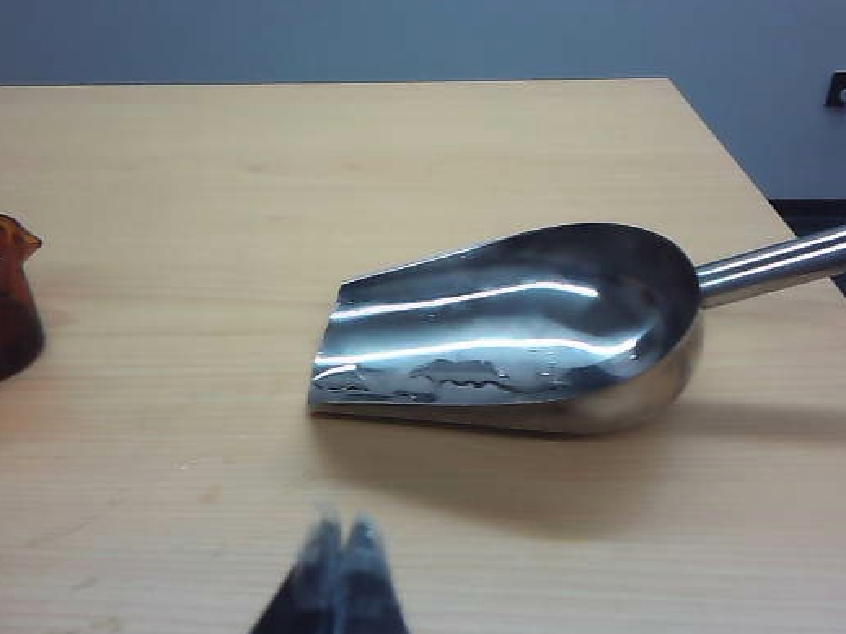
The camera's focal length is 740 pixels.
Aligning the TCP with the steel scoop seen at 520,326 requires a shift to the right.
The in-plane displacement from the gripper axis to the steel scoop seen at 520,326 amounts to 5 centimetres to the right and 13 centimetres down.
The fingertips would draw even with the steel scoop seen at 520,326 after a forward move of 21 centimetres.
